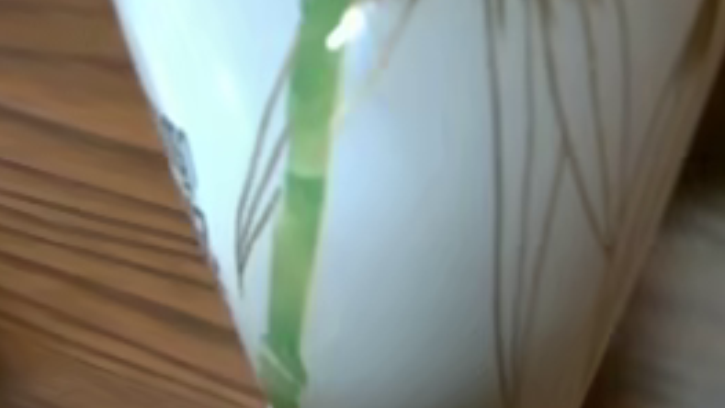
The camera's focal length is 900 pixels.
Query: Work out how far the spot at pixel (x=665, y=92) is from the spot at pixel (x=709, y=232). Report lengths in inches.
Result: ~1.8 in
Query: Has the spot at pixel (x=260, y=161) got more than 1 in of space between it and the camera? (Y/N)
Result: Y
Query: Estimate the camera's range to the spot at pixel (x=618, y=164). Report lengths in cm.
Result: ~6.1 cm
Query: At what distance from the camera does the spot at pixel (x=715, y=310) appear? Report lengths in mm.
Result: ~106 mm
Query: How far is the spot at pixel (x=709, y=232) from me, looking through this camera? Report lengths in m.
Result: ~0.101 m
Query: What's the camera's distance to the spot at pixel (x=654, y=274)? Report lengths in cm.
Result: ~10.8 cm
